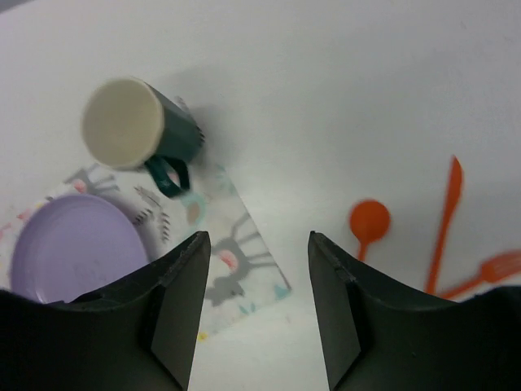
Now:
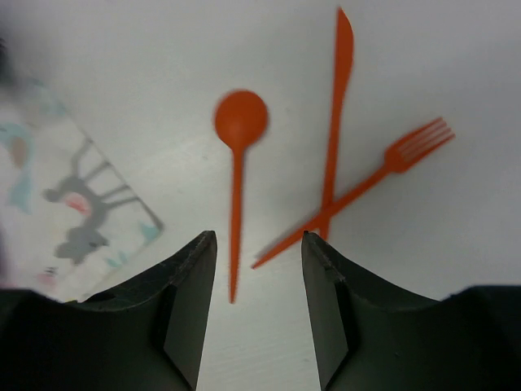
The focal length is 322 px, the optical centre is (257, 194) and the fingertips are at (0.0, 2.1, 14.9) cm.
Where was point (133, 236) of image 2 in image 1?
[266, 292]
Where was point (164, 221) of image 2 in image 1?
[293, 286]
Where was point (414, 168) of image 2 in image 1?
[505, 281]
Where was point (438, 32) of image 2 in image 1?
out of view
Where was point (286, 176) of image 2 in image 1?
[398, 269]
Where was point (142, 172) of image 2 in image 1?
[283, 246]
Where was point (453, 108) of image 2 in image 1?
out of view
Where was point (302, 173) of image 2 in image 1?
[411, 268]
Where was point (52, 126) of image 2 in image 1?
[223, 199]
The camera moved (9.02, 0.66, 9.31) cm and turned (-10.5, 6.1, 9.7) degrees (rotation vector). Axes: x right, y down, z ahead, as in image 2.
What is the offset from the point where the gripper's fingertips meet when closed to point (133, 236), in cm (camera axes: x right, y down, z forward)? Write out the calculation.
Match in image 1: (266, 292)
Lens distortion: small
Without the rotation = (266, 292) rotated by (10.5, -6.1, -9.7) degrees = (243, 231)
Disparity in x = 243 - 133 = 110 px
Pixels from centre = 243 - 257 = -14 px
Depth = (focal length * move right - pixels from centre * move ahead) / disparity = (322 * 9.02 - (-14) * 9.31) / 110 = (2904.44 - (-130.34)) / 110 = 3034.78 / 110 = 27.6 cm
Right of the camera = (x - centre x) * depth / focal length = (133 - 257) * 27.6 / 322 = -10.6 cm
Down from the camera = (y - centre y) * depth / focal length = (236 - 194) * 27.6 / 322 = 3.6 cm
Offset = (right, down, depth) - fingertips = (-10.6, 3.6, 27.6) - (0.0, 2.1, 14.9) = (-10.6, 1.5, 12.7) cm
Between the fingers? no
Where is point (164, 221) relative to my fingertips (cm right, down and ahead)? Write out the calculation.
Match in image 1: (293, 286)
Lens distortion: small
Without the rotation = (293, 286) rotated by (10.5, -6.1, -9.7) degrees = (268, 220)
Disparity in x = 268 - 164 = 104 px
Pixels from centre = 268 - 257 = 11 px
Depth = (focal length * move right - pixels from centre * move ahead) / disparity = (322 * 9.02 - 11 * 9.31) / 104 = (2904.44 - 102.41) / 104 = 2802.03 / 104 = 26.9 cm
Right of the camera = (x - centre x) * depth / focal length = (164 - 257) * 26.9 / 322 = -7.8 cm
Down from the camera = (y - centre y) * depth / focal length = (221 - 194) * 26.9 / 322 = 2.3 cm
Offset = (right, down, depth) - fingertips = (-7.8, 2.3, 26.9) - (0.0, 2.1, 14.9) = (-7.8, 0.2, 12.0) cm
Between the fingers? no
